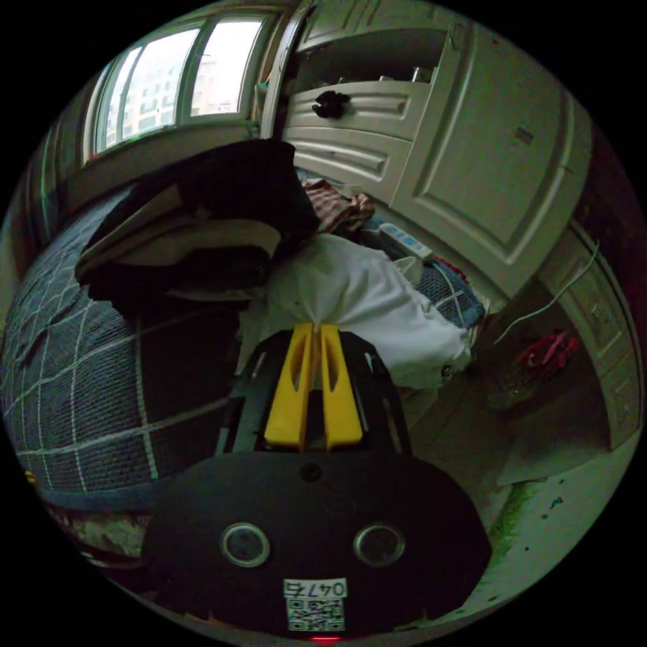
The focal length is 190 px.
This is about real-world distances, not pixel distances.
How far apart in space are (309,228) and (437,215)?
51.2cm

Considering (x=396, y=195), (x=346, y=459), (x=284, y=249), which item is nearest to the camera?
(x=346, y=459)

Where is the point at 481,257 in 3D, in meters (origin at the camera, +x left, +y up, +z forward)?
(-0.534, 0.239, 0.496)

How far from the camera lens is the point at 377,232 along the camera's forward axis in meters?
0.653

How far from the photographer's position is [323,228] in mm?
479

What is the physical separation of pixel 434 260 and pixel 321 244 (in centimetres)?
44.0

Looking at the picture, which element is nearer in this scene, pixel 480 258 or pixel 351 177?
pixel 480 258

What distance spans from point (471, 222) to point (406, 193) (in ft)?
0.898

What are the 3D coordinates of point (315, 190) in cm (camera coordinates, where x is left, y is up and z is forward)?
(3.4, 43.8, 51.7)

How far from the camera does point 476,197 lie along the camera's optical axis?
0.410 meters

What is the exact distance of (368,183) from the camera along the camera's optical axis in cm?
68.4

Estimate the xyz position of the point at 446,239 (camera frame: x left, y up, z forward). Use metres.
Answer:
(-0.442, 0.322, 0.571)

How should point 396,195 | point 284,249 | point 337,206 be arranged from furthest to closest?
point 396,195
point 337,206
point 284,249

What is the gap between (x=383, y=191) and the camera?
0.661 meters

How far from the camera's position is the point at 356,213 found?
20.50 inches

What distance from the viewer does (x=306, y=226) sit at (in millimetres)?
371

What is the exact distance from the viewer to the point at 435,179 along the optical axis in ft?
1.582

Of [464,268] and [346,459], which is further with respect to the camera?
[464,268]

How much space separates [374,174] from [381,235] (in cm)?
30.9

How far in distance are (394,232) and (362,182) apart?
0.317 meters

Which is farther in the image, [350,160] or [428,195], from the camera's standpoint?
[350,160]

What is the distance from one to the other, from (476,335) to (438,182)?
1.776 ft

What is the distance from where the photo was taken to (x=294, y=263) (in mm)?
376
